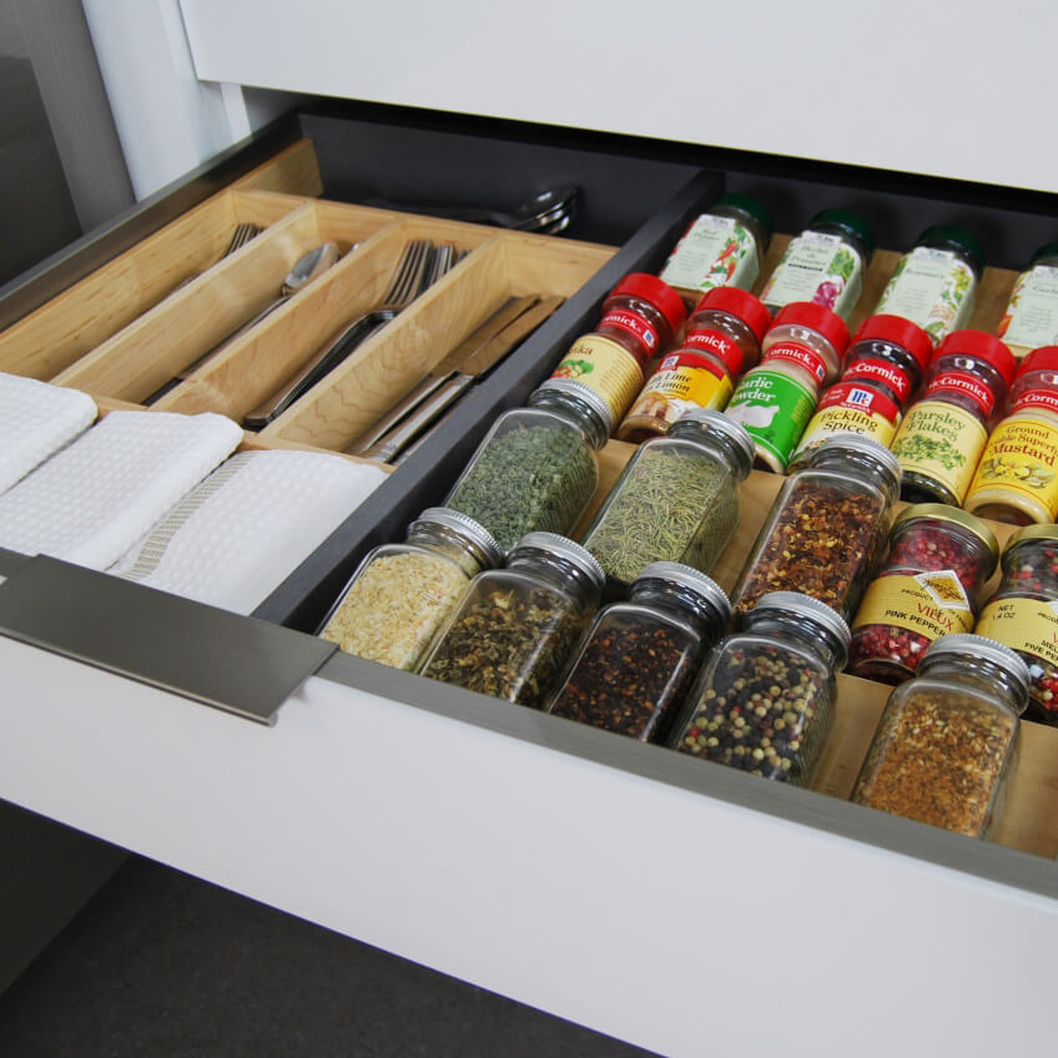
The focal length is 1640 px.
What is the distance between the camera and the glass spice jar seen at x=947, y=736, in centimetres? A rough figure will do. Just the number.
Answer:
74
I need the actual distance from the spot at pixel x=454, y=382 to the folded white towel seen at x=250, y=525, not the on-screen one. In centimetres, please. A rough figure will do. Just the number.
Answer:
26
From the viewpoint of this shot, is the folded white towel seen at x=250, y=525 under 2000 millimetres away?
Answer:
Yes.
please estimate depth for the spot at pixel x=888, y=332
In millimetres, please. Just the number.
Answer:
966
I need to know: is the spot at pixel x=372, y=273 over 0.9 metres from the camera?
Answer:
Yes.
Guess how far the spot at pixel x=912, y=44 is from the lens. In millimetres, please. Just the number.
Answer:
945
